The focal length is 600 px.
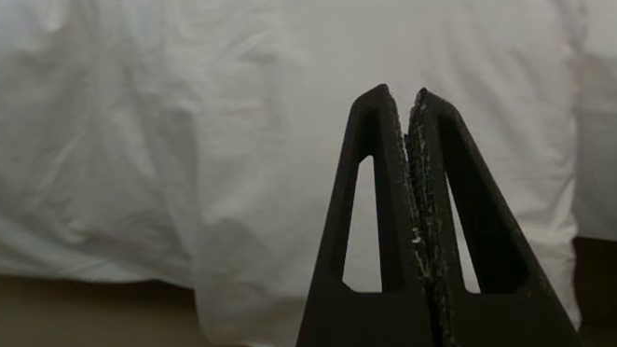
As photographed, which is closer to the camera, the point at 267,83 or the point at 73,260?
the point at 267,83

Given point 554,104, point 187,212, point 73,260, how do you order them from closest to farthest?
point 554,104, point 187,212, point 73,260

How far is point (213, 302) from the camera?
0.603m

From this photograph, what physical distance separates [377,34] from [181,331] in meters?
0.624

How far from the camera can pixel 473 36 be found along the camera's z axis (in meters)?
0.444

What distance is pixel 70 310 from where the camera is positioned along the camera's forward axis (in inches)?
37.47

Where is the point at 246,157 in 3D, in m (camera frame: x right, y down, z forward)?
(-0.048, -0.013, 0.486)

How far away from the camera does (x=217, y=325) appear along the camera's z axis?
0.641 metres

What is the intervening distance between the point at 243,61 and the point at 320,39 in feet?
0.209

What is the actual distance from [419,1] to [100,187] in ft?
1.221

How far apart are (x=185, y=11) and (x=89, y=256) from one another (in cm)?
34.6

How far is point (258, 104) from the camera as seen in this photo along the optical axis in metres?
0.477

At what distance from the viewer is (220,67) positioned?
484 millimetres

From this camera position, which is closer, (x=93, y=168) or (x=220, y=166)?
(x=220, y=166)

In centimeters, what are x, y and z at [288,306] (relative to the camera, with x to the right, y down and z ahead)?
(-1.6, 11.3, 52.8)

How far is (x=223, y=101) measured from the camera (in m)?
0.485

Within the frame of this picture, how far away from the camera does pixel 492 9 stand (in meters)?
0.441

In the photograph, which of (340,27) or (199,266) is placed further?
(199,266)

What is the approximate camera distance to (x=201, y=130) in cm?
49.3

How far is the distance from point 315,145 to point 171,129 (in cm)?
13.5

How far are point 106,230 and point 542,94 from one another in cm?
46.3

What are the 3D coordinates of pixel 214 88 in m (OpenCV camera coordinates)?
(-0.074, -0.068, 0.486)

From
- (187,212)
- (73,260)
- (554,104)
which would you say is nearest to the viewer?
(554,104)
